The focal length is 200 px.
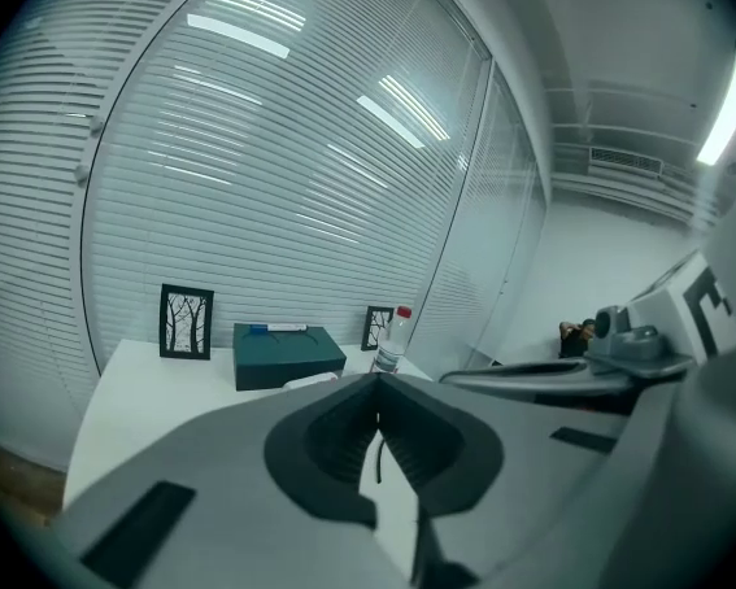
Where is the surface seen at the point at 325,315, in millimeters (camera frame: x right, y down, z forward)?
(-129, 65, 583)

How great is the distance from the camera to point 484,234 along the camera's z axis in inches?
39.31

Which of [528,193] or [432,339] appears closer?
[432,339]

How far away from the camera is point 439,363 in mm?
1208

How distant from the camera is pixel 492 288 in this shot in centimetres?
135.0

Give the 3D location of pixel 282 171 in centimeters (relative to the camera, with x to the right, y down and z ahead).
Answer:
(-19.7, -27.3, 37.6)

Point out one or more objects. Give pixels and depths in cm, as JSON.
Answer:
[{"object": "red-capped plastic bottle", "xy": [392, 341], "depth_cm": 43.2}]

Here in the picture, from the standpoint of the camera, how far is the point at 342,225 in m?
0.512

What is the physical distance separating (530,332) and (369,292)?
2.649m

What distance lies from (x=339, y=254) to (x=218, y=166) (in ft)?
1.186

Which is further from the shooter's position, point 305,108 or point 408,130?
point 408,130

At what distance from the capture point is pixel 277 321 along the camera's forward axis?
0.501 m

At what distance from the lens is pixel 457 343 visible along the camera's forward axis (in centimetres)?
127.7

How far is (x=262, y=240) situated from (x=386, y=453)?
1.655 feet

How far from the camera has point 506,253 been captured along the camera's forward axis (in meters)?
1.336

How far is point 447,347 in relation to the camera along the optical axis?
3.881 ft

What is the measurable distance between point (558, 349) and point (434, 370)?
209.4cm

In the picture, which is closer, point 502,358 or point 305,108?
point 305,108
